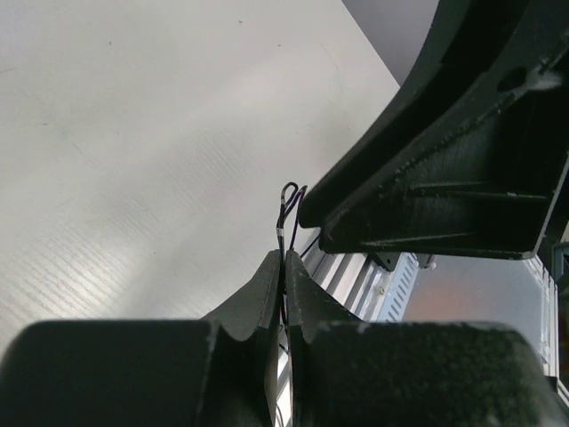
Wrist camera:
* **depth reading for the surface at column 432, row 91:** 5.4 in
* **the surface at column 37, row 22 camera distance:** 10.4 in
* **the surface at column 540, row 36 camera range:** 4.2 in
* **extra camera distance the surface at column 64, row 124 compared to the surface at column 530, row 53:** 5.8 in
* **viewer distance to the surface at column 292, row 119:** 16.3 in
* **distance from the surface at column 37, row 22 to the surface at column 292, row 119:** 9.8 in
